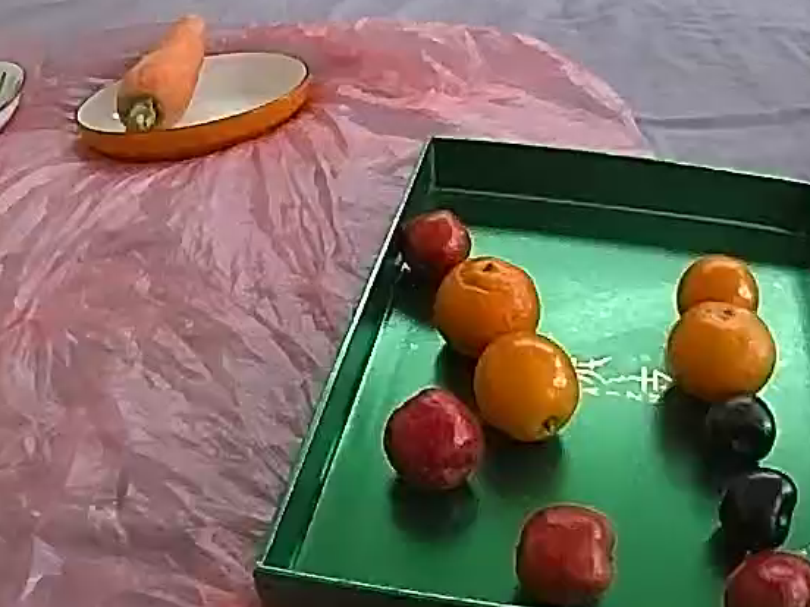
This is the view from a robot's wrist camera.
Is the orange at (x=524, y=386) over 1.7 centimetres wide?

yes

To head to the green tray at (x=370, y=557), should the orange at (x=524, y=386) move down or up in the image?

down

The carrot is fixed. To meet it, should the green tray at (x=370, y=557) go farther from the camera or closer to the camera? Reply with one of those two words.

farther

In the frame, which way do you look from the green tray at (x=370, y=557) to find the orange-rimmed plate at (x=247, y=94): down or up?

up

which way does the carrot move in the image to get to the orange at (x=524, y=386), up or down?

down

in this photo, which way does the orange at (x=524, y=386) have to slide to end up at the orange-rimmed plate at (x=247, y=94): right or left?

left

With the carrot as the reference, is the green tray at (x=370, y=557) to its left or right in the image?

right

